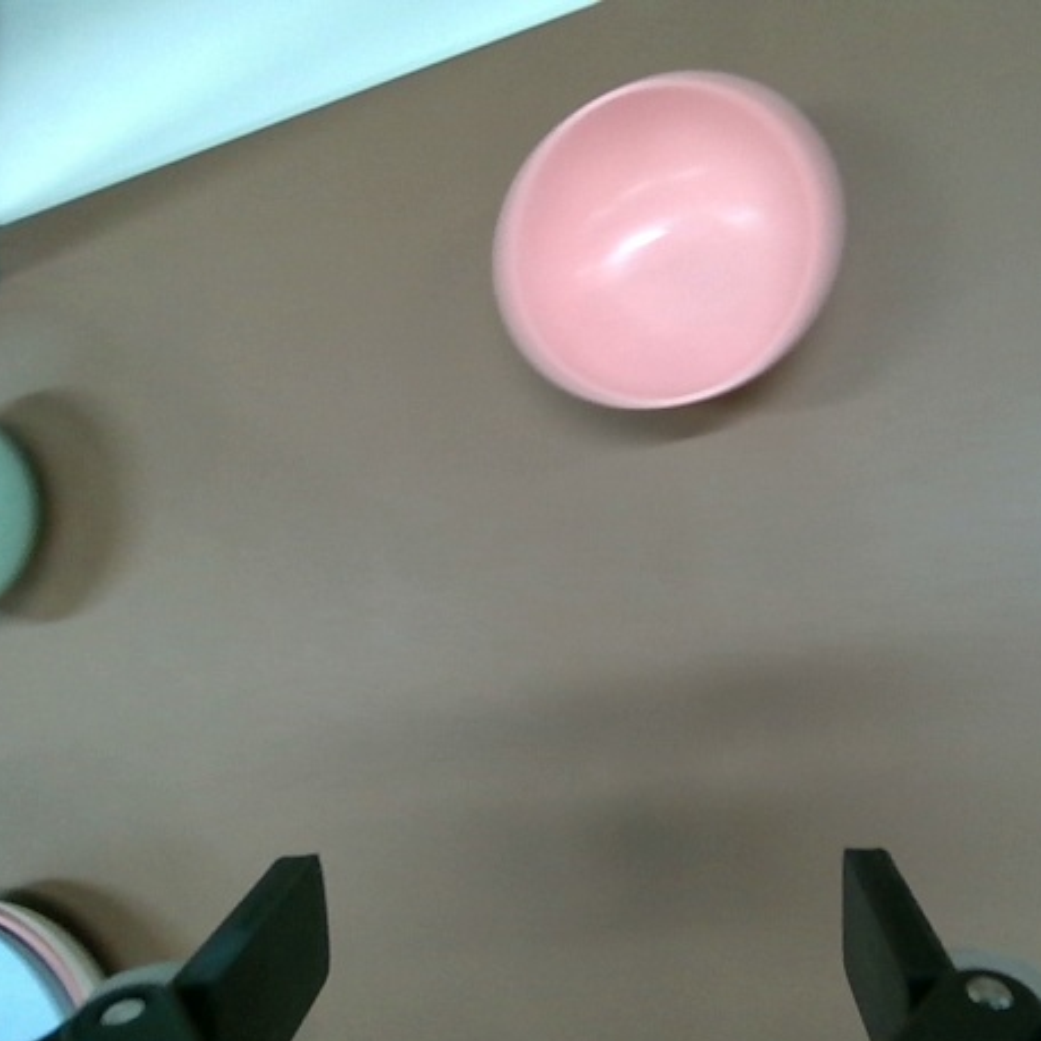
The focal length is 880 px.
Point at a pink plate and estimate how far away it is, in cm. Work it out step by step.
Position in the image: (670, 232)
Endpoints: (495, 240), (840, 240)
Span in the image = 840 − 495 = 345 px
Actual span ≈ 14.4 cm
Distance = focal length × actual span ÷ span in the image = 880 × 14.4 ÷ 345 = 36.7 cm
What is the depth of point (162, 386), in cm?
47.9
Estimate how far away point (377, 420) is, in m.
0.44
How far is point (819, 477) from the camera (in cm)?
37.6
